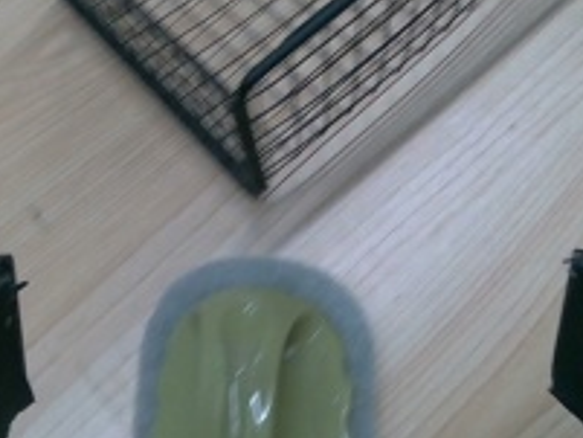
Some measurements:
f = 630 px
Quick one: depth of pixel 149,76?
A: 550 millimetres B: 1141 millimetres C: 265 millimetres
C
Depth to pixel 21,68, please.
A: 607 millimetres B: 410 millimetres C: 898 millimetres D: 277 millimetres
D
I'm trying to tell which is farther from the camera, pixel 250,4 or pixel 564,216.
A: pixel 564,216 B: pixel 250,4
B
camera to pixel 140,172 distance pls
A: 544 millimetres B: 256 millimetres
B
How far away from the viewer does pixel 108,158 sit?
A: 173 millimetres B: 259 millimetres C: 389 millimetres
B
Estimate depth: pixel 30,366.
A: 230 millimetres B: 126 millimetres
A
